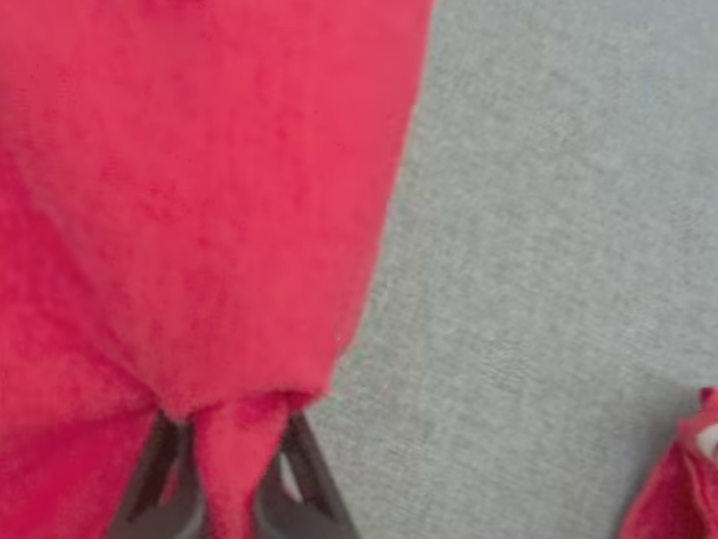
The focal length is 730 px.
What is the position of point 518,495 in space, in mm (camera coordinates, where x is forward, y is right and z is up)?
(202, 42, -61)

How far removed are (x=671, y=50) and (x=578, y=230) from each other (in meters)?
0.084

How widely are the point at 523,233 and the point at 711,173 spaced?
80 mm

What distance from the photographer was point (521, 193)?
0.228 m

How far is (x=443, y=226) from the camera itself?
21.3cm

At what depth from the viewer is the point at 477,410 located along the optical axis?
0.666 ft

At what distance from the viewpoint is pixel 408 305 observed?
202 mm

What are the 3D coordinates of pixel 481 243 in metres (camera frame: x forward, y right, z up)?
(0.217, 0.033, 0.006)

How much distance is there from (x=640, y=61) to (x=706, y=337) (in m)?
0.092

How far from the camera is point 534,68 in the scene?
24.5cm

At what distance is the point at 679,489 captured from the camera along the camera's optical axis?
20.9cm

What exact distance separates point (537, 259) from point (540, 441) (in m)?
0.052

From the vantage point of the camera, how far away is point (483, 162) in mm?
225

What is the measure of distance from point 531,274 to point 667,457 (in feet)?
0.201

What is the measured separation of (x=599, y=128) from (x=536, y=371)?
0.272ft

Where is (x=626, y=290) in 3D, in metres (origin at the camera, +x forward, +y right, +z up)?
(0.235, 0.077, -0.007)

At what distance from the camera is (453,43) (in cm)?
23.3

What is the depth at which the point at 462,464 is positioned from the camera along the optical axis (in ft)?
0.647
